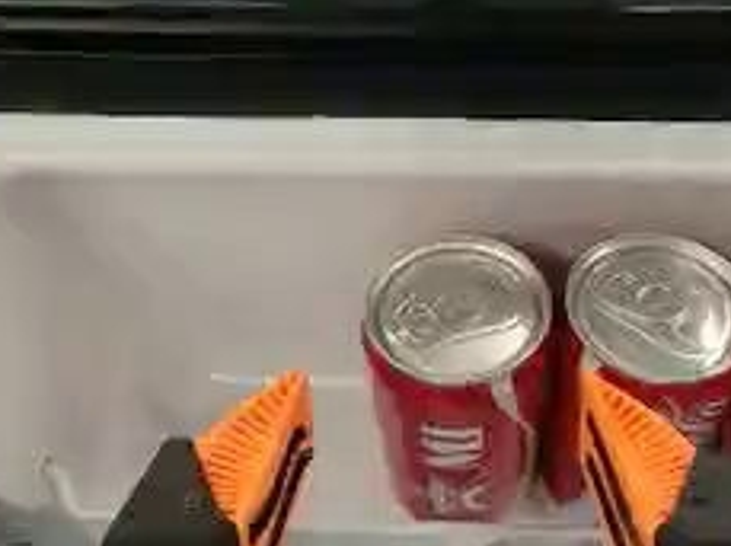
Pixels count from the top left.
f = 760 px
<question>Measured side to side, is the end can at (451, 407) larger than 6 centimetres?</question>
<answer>no</answer>
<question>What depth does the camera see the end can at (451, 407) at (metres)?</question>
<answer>Close to 0.211 metres.</answer>
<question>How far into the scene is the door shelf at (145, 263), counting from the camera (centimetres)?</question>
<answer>26.1 centimetres from the camera.</answer>
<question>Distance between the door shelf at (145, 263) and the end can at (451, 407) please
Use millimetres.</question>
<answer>Around 123 millimetres.</answer>
